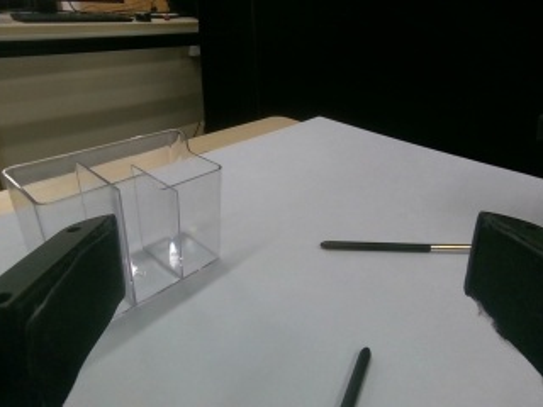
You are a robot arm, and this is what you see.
<question>Which of the point at <362, 226> or the point at <131, 248> is the shorter distance from the camera?</question>
<answer>point at <131, 248></answer>
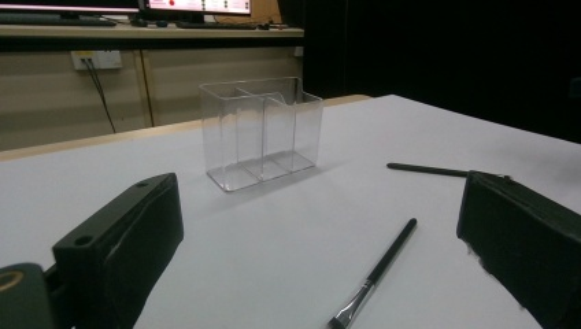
<question>Which of the point at <546, 189> or the point at <311, 207> is the shorter distance from the camera?</question>
<answer>point at <311, 207></answer>
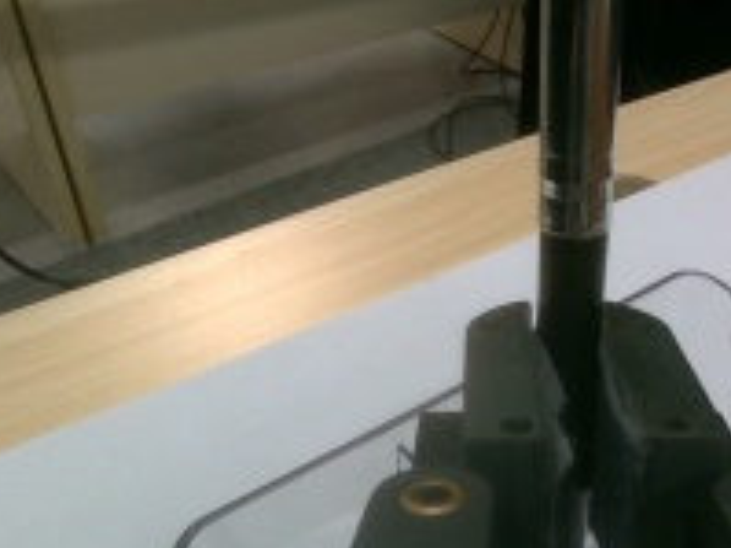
<question>Which of the point at <222, 38> or the point at <427, 145> is the shorter distance from the camera?</question>
<answer>point at <222, 38></answer>
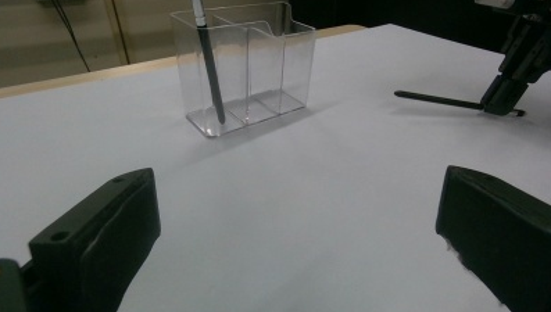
<question>Which of the point at <489, 269> or the point at <337, 150> is the shorter distance from the camera?</question>
<answer>point at <489, 269></answer>
